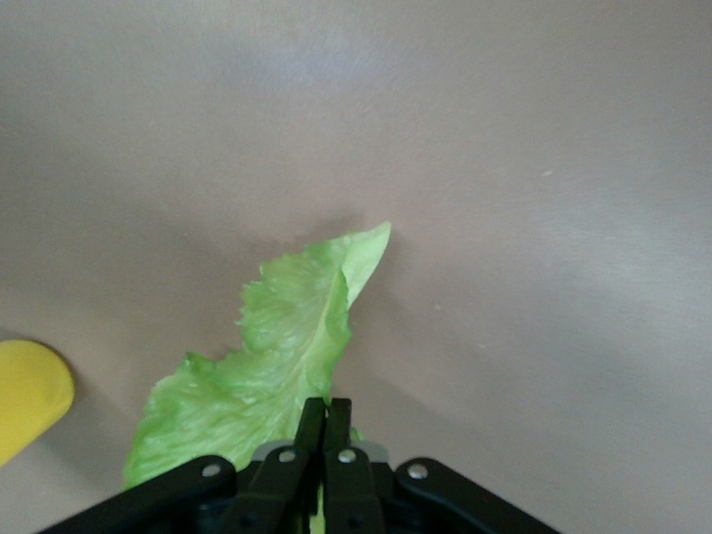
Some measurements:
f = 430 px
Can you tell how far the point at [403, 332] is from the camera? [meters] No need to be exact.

I'd say 0.20 m.

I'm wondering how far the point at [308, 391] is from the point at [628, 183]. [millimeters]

Estimated: 155 mm.

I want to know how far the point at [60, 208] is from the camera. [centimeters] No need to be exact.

Close to 20 cm.

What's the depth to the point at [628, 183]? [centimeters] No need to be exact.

The point at [628, 183] sits about 18 cm away.

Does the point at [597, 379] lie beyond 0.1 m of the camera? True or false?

true

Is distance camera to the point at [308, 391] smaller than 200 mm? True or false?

true

